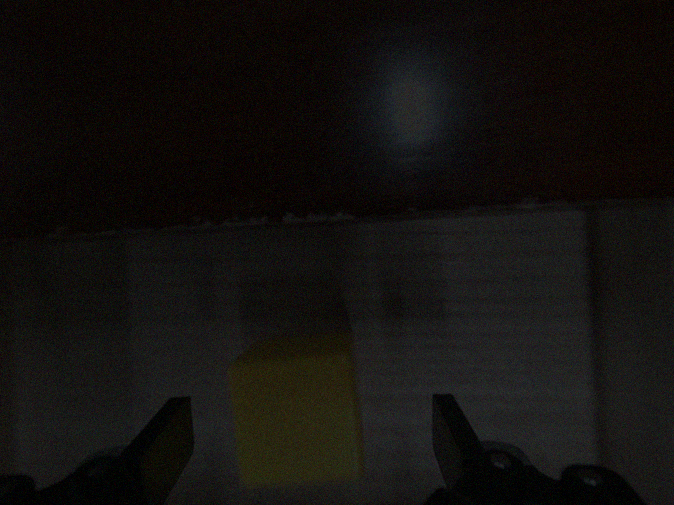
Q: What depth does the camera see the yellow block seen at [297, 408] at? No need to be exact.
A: Around 147 mm.
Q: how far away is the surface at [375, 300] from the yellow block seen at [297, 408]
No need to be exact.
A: ~72 mm
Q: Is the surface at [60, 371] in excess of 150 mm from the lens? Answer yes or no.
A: yes
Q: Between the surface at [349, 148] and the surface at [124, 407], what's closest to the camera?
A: The surface at [349, 148] is nearer the lens.
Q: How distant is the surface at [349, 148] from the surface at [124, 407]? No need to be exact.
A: Somewhere around 182 mm.
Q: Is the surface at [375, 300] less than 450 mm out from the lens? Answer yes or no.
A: yes
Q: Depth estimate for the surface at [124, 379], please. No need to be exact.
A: The depth is 209 mm.
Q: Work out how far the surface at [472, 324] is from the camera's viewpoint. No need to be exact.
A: The depth is 198 mm.
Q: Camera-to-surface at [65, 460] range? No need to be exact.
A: Somewhere near 209 mm.
